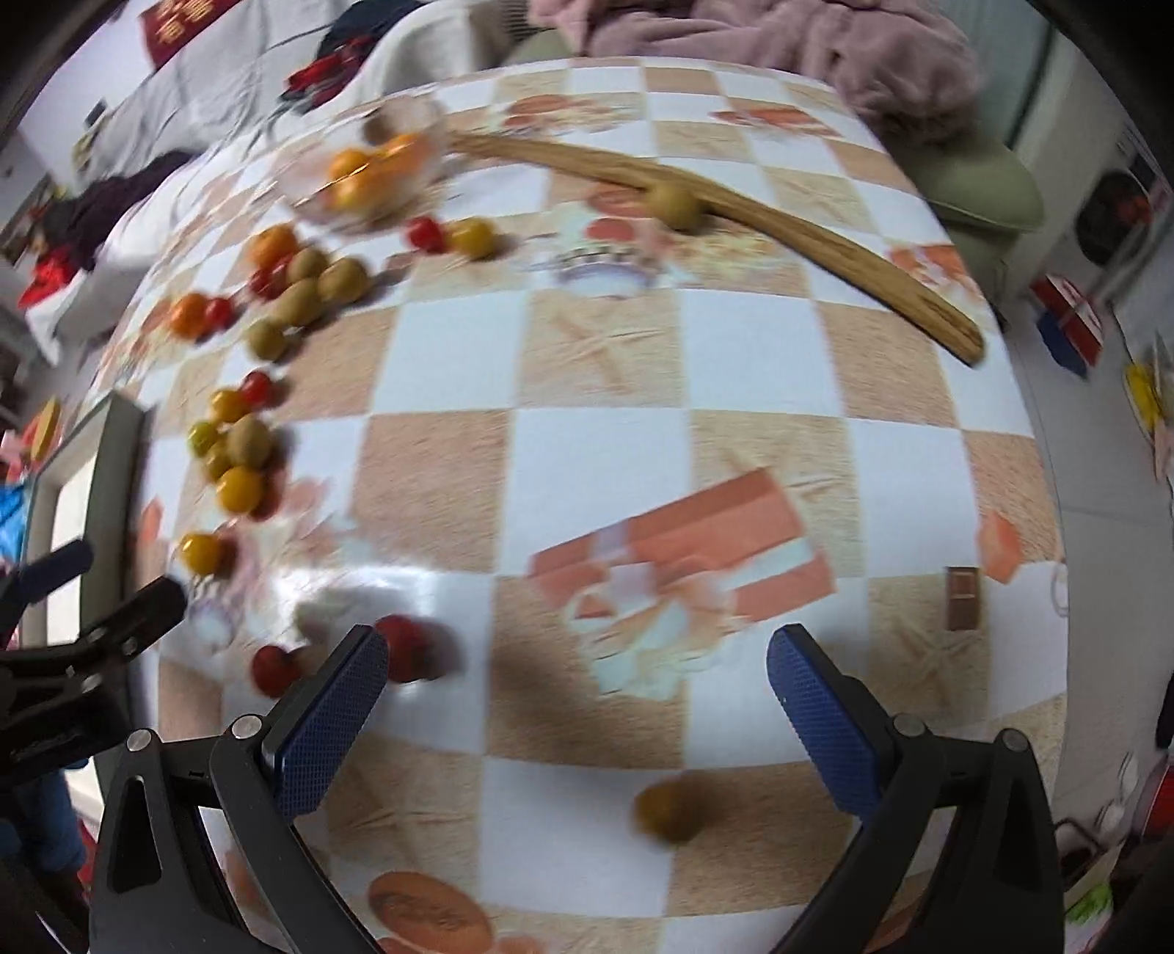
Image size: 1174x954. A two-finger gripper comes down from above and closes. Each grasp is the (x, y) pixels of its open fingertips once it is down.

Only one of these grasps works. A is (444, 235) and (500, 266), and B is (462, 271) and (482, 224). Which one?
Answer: B

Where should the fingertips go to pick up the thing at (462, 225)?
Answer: [[434, 262], [517, 230]]

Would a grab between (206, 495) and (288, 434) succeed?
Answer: Yes

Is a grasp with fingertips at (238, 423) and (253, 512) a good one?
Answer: No

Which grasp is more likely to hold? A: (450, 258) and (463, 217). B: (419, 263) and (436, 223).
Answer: B

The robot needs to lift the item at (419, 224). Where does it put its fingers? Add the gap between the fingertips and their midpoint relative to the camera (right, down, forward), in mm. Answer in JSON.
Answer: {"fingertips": [[390, 263], [462, 219]], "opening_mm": 45, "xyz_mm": [-79, -138, 201]}

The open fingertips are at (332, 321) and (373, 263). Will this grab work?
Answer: Yes

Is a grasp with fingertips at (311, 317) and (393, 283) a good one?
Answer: No

